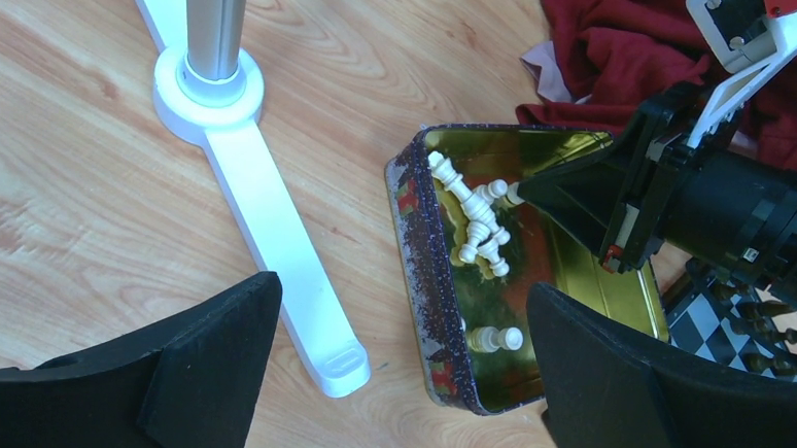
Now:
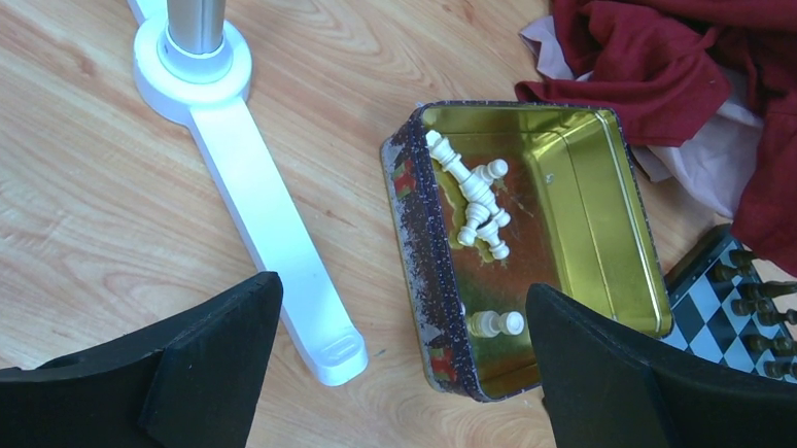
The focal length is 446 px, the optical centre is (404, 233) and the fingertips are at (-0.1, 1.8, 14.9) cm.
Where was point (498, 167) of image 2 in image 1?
[498, 187]
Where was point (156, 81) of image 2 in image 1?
[174, 105]
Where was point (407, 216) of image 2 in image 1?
[409, 234]
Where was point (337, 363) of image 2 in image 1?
[340, 375]
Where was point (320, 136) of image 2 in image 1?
[327, 156]
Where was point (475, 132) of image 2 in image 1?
[476, 153]
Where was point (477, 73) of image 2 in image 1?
[479, 96]
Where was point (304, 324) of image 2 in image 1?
[309, 337]
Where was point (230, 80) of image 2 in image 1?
[243, 104]
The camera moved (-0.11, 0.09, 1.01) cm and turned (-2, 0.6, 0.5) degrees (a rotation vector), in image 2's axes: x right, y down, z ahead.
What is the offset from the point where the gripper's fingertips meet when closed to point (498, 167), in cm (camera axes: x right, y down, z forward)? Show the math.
In image 1: (498, 187)
Lens distortion: small
With the camera's turn undone = (498, 187) rotated by (2, -0.6, -0.5) degrees = (493, 171)
Shift in x = 493 - 498 = -5 px, too small to triangulate
Estimated depth ≈ 29.5 cm
Right of the camera = (x - centre x) * depth / focal length = (498 - 404) * 29.5 / 446 = 6.2 cm
Down from the camera = (y - centre y) * depth / focal length = (167 - 233) * 29.5 / 446 = -4.4 cm
From the fingertips = (right, down, depth) - fingertips = (6.2, -4.4, 29.5) - (-0.1, 1.8, 14.9) = (6.3, -6.2, 14.6) cm
Between the fingers? no
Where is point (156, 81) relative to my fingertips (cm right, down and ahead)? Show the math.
In image 1: (174, 105)
Lens distortion: small
With the camera's turn undone = (174, 105) rotated by (2, -0.6, -0.5) degrees = (164, 89)
Shift in x = 164 - 156 = 8 px, too small to triangulate
Estimated depth ≈ 21.9 cm
Right of the camera = (x - centre x) * depth / focal length = (156 - 404) * 21.9 / 446 = -12.2 cm
Down from the camera = (y - centre y) * depth / focal length = (81 - 233) * 21.9 / 446 = -7.5 cm
From the fingertips = (right, down, depth) - fingertips = (-12.2, -7.5, 21.9) - (-0.1, 1.8, 14.9) = (-12.1, -9.3, 7.0) cm
Between the fingers? no
